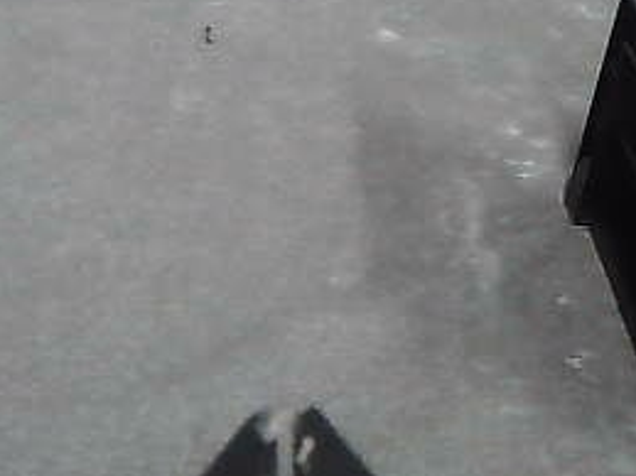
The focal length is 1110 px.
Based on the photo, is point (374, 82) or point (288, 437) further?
point (374, 82)

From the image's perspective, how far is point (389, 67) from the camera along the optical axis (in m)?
0.446

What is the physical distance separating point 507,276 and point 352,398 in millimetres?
75

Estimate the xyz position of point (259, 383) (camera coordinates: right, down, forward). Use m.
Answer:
(-0.016, 0.038, 0.295)

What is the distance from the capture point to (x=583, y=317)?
0.329 metres

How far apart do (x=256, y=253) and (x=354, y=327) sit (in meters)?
0.043

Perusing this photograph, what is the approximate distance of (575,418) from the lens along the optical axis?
29.5cm

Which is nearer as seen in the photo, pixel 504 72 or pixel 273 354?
pixel 273 354

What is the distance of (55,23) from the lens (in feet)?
1.491

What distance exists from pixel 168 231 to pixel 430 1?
213 mm

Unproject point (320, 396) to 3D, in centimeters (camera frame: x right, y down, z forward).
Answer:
(0.1, 4.1, 29.4)

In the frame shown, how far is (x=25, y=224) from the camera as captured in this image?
0.342m

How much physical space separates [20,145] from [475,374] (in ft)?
0.574

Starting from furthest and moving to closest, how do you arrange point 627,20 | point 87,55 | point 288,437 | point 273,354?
point 87,55
point 627,20
point 273,354
point 288,437

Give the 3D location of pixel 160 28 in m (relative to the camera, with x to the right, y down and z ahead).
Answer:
(-0.065, -0.088, 0.458)

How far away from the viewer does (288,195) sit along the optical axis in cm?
36.7

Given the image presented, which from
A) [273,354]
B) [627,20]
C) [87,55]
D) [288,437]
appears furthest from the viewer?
[87,55]

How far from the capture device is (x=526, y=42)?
1.562 feet

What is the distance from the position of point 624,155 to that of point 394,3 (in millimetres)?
193

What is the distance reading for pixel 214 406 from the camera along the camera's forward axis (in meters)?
0.287

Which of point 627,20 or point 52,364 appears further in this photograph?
point 627,20

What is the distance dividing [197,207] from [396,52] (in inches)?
5.50

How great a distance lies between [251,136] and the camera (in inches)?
15.55
